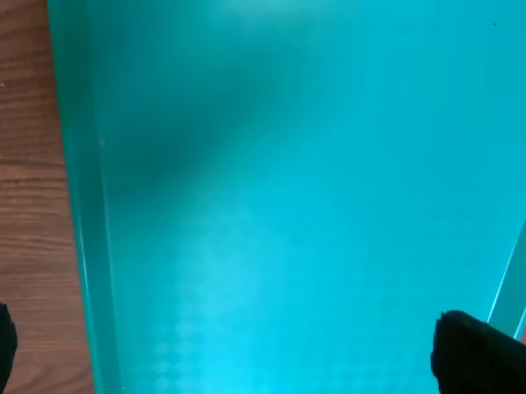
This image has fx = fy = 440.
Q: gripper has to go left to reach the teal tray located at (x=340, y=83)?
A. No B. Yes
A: A. No
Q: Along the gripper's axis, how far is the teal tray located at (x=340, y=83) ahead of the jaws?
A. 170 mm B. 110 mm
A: A. 170 mm
